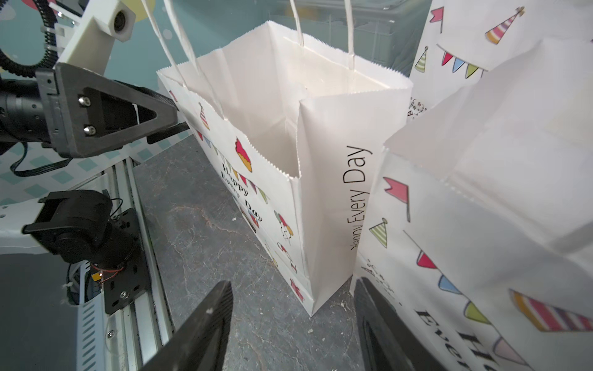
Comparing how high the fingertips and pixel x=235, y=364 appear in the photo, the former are higher.
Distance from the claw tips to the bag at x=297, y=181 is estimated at 5.1 cm.
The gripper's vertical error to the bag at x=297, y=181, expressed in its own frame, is 4.1 cm up.
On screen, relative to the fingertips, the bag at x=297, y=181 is higher.
